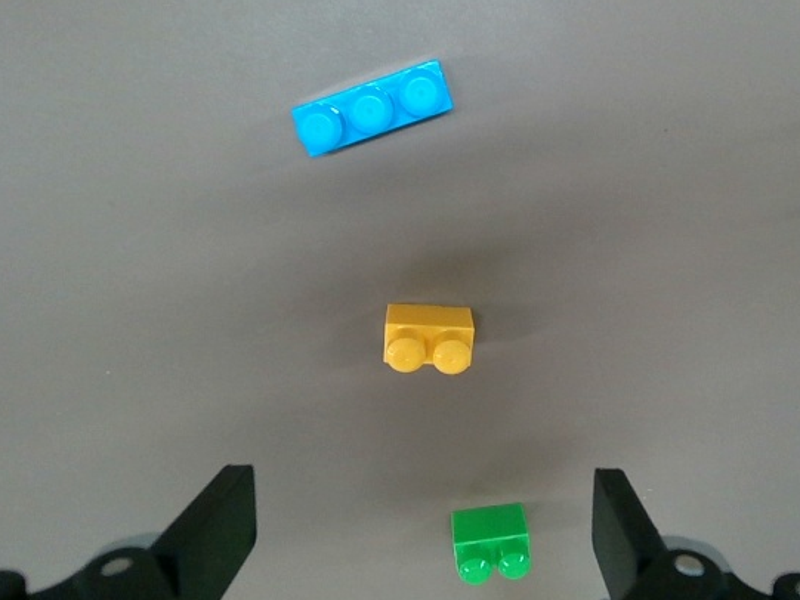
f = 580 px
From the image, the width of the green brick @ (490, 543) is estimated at six centimetres.
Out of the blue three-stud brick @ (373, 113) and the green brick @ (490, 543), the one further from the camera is the green brick.
